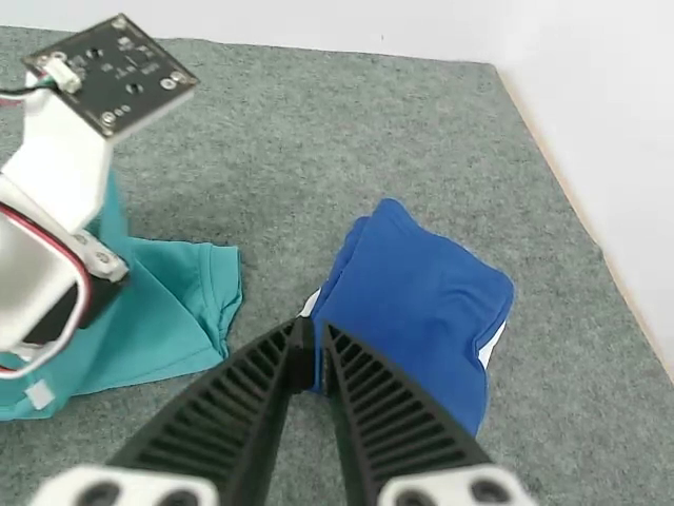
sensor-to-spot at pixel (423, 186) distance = 50 centimeters
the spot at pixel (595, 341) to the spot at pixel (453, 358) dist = 19 centimeters
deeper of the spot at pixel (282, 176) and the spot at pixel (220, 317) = the spot at pixel (282, 176)
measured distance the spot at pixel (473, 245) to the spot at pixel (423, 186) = 8 centimeters
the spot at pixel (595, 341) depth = 46 centimeters
